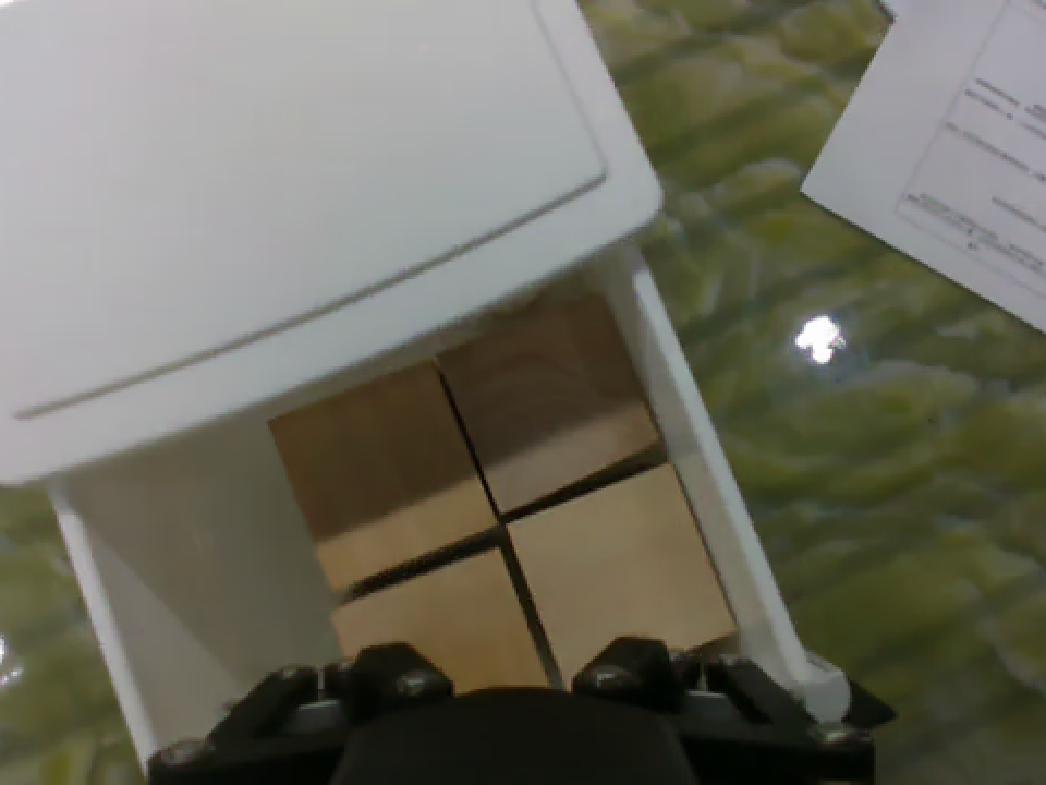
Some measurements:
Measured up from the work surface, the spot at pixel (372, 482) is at 14.8 cm.
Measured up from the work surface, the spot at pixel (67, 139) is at 19.3 cm.
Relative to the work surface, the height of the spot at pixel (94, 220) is 19.3 cm.
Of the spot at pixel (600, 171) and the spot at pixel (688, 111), the spot at pixel (600, 171) is higher.
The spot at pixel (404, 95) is 19.0 cm above the work surface.
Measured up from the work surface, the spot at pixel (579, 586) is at 14.8 cm.
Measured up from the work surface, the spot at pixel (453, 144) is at 19.0 cm.
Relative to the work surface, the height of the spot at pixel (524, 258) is 18.9 cm.
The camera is 42.0 cm above the work surface.
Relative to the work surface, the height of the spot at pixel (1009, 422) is 0.0 cm.
